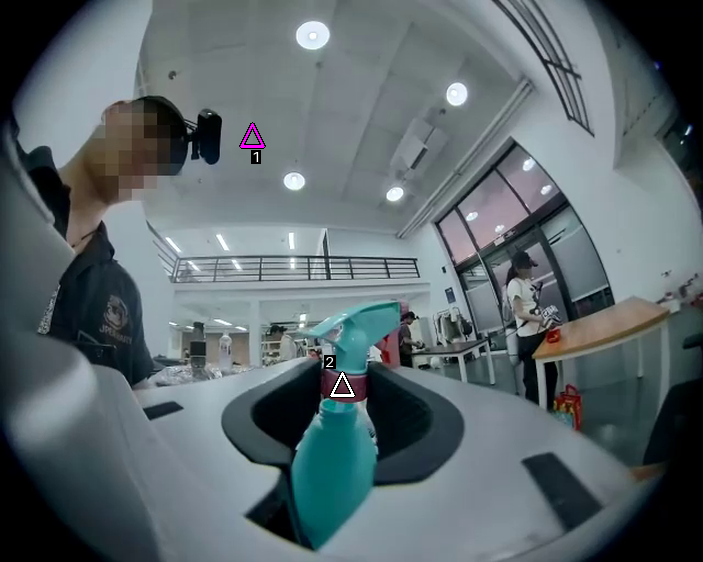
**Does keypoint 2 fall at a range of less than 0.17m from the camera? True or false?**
true

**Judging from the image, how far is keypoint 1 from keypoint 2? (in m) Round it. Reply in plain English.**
The real-world distance between keypoint 1 and keypoint 2 is approximately 4.9m.

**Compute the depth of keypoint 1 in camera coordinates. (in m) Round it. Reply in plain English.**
The depth of keypoint 1 is 2.8m.

